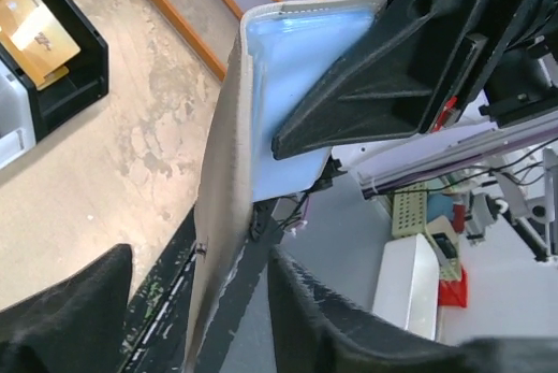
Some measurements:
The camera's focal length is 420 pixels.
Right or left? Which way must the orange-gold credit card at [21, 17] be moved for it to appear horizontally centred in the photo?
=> Right
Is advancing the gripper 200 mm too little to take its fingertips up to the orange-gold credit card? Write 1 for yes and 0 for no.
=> 1
